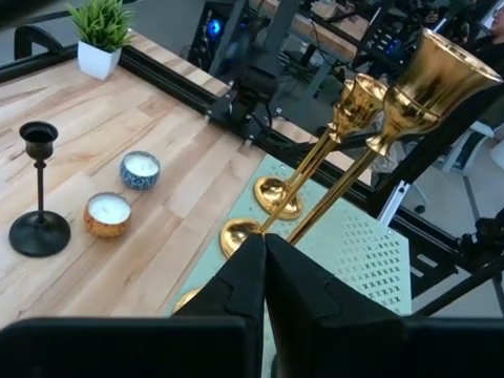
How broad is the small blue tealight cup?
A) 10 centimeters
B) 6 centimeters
B) 6 centimeters
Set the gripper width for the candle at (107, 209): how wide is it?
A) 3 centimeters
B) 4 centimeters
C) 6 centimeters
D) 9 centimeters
C) 6 centimeters
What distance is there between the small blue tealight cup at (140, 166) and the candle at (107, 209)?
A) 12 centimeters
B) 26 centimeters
A) 12 centimeters
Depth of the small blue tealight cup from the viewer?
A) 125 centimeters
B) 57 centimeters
B) 57 centimeters
